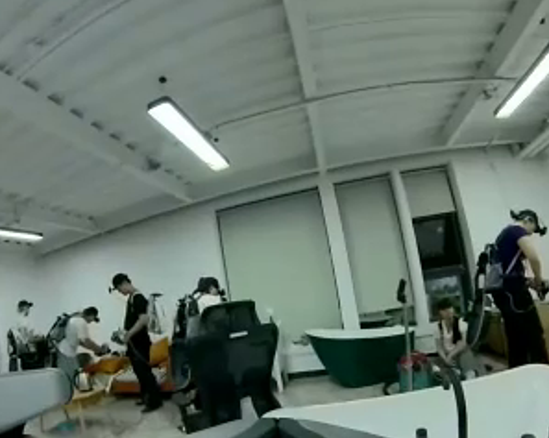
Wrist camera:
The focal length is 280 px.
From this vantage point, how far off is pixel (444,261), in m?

3.51

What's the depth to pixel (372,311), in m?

3.47

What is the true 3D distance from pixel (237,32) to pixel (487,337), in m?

3.99

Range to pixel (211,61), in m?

2.02

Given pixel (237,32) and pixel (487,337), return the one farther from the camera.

pixel (487,337)

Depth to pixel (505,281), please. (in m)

1.76

